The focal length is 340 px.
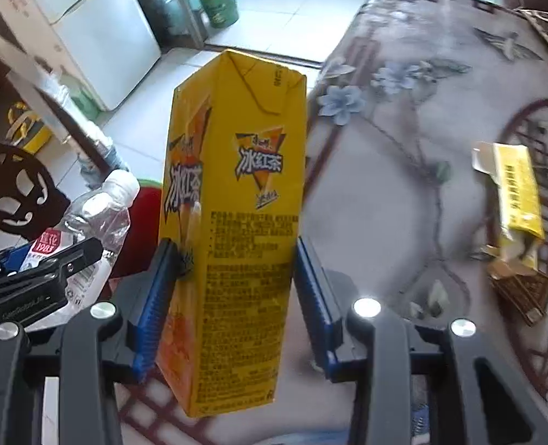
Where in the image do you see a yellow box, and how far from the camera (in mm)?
(515, 196), 236 mm

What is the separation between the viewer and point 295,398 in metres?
0.258

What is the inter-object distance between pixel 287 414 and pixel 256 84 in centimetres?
26.0

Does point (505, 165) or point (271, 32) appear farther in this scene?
point (271, 32)

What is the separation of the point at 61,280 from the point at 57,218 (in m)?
0.534

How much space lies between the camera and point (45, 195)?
0.548 meters

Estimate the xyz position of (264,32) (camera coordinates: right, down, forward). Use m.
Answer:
(-0.032, -1.043, 1.634)

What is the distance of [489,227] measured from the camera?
0.289 m

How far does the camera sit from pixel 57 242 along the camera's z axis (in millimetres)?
211

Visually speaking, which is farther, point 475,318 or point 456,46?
point 456,46

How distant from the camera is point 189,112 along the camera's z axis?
111mm

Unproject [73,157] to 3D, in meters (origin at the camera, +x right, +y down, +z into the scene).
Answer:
(-1.011, -0.297, 1.446)

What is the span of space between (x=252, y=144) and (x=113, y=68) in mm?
1705

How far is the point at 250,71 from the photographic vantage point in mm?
99

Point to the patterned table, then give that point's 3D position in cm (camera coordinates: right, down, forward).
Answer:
[401, 158], at (13.8, -6.4, 33.8)

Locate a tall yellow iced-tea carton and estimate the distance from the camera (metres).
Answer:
(238,212), 0.103 metres

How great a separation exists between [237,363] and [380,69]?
40.8 cm

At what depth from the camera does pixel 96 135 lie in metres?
0.604

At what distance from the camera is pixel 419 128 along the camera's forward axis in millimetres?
349

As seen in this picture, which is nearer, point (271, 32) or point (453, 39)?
point (453, 39)
